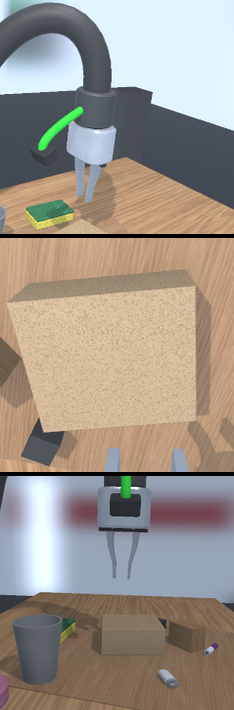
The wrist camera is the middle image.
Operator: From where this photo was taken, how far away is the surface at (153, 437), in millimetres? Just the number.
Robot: 289
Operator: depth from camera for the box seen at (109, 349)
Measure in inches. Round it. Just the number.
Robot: 8
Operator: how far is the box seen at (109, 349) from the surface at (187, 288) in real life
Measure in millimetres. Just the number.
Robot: 59
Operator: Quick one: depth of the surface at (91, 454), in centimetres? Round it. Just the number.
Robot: 30
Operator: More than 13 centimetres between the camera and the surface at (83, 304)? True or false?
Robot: True.
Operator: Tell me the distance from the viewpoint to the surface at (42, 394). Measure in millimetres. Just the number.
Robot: 218
